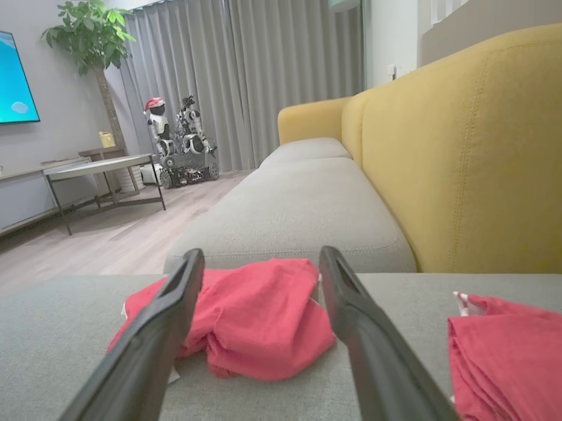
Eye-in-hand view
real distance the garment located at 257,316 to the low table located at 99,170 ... 2.16 m
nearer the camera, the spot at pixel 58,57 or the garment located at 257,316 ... the garment located at 257,316
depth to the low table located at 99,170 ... 1.96 m
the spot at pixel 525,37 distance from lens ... 0.44 m
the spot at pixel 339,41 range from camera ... 3.34 m
